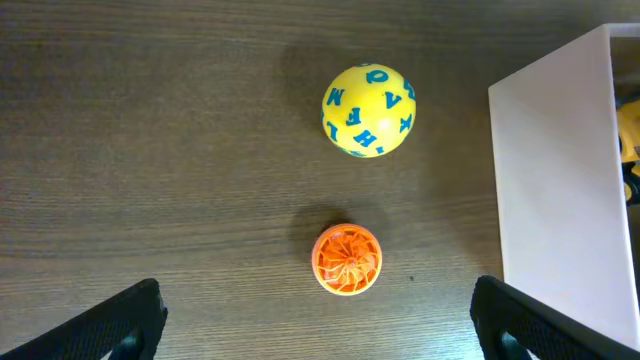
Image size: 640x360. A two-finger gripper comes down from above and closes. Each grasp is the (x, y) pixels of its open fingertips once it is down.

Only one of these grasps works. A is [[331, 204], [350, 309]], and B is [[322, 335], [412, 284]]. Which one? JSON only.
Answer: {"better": "A", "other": "misses"}

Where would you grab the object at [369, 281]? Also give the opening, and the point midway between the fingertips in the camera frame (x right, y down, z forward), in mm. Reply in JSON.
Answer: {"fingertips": [[312, 293], [373, 220]], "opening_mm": 73, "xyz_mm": [17, 58, 253]}

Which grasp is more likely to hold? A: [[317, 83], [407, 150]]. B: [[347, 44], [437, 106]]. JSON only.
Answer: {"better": "A", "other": "slips"}

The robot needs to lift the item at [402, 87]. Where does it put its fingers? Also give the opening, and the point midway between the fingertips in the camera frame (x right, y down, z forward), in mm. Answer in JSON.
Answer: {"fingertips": [[320, 74], [407, 155]], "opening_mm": 85, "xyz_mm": [31, -47, 233]}

